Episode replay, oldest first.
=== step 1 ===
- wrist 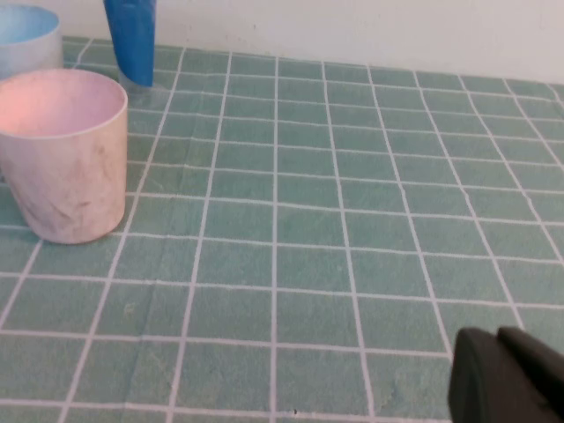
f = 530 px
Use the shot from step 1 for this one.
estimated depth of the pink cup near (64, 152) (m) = 0.258
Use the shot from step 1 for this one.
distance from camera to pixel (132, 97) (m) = 0.432
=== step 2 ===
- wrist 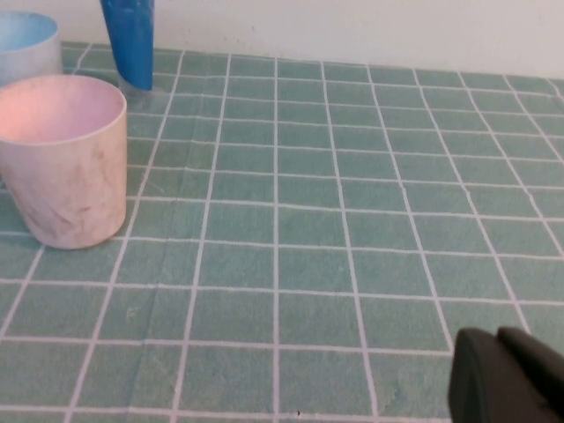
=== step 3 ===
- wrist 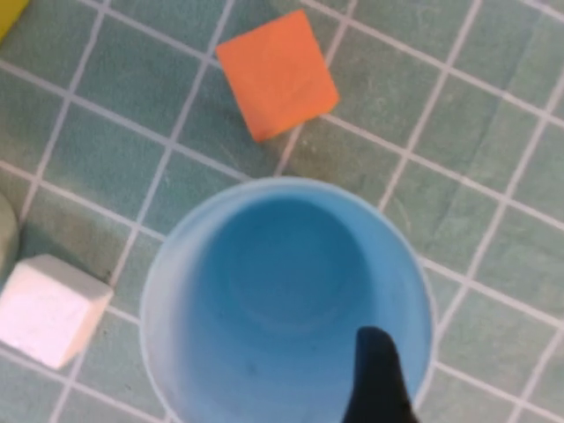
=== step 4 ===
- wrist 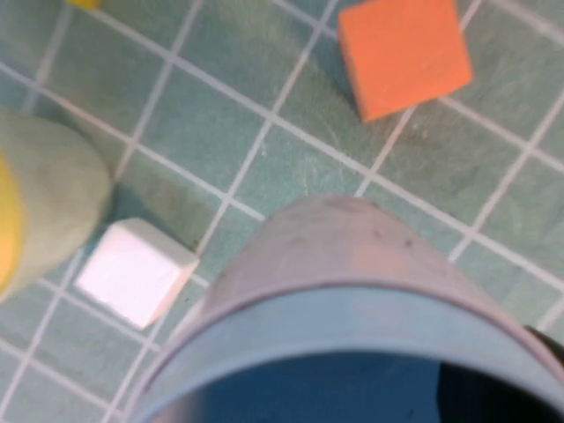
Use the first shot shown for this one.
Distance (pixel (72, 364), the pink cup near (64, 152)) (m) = 0.102
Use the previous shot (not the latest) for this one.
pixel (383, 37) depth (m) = 0.228
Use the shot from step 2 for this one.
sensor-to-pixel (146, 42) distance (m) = 0.413
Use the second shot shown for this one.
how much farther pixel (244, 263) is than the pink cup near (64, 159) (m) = 0.060
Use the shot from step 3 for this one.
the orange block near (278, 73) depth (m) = 0.194
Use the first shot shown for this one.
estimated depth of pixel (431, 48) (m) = 0.539
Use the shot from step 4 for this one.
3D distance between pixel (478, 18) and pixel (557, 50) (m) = 0.032
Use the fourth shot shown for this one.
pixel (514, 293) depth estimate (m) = 0.224
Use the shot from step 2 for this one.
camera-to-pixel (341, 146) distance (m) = 0.425
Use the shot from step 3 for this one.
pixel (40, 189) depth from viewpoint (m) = 0.232
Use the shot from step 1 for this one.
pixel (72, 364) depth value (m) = 0.257
